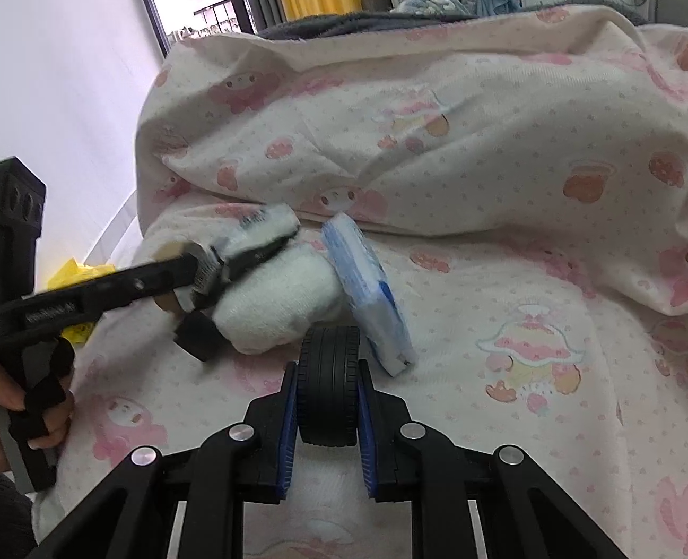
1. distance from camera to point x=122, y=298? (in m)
0.136 meters.
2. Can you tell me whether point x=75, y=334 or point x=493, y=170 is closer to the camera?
Point x=493, y=170.
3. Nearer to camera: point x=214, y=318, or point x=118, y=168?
Point x=214, y=318.
